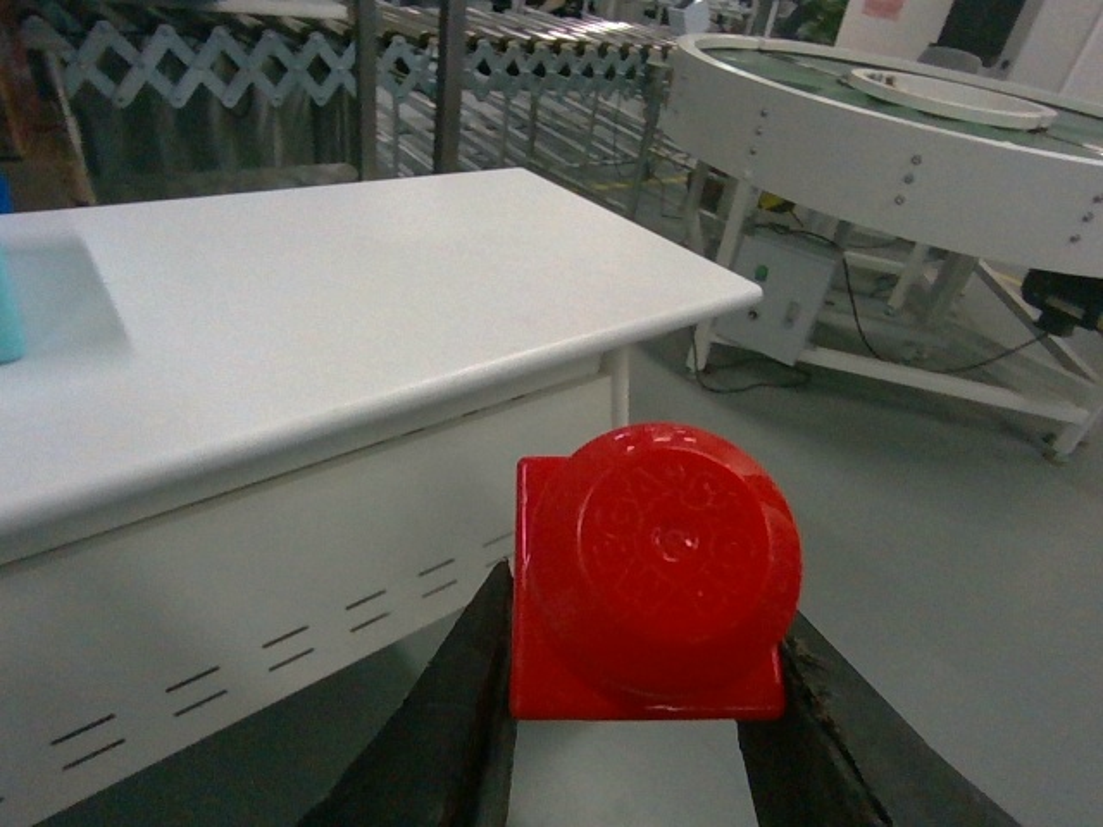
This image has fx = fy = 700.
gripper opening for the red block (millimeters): 32
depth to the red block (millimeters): 68
